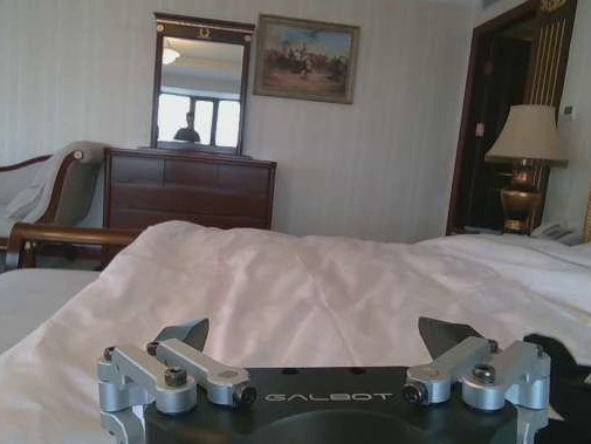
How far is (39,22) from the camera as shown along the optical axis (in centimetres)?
334.6

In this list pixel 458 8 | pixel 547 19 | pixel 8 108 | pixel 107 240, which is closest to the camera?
pixel 107 240

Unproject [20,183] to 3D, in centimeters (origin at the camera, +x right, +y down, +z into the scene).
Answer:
(-198.4, -27.8, 328.8)

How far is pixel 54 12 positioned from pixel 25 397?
369.9 cm

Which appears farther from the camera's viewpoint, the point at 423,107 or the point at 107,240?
the point at 423,107

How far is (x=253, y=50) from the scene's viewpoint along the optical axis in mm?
3594

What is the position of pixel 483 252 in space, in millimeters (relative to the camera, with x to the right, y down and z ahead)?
(627, 102, 1542)

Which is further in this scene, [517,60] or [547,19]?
[517,60]

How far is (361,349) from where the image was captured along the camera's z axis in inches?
28.26

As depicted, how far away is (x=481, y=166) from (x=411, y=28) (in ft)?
4.155

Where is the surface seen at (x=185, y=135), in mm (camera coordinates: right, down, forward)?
(-857, -675, 3588)

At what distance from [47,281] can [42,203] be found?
63.68 inches

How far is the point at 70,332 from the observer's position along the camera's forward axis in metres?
0.633

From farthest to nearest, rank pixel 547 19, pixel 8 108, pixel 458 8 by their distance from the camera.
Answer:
1. pixel 458 8
2. pixel 8 108
3. pixel 547 19

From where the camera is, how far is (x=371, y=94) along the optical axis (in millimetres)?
3789

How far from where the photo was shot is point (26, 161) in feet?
11.013

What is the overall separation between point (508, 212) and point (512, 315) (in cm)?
193.0

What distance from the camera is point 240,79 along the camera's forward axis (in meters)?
3.589

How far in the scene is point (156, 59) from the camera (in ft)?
11.294

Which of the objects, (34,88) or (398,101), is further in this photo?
(398,101)

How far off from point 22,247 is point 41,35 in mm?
2420

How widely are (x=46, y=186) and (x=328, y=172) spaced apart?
2.080m

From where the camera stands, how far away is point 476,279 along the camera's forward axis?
1215 mm
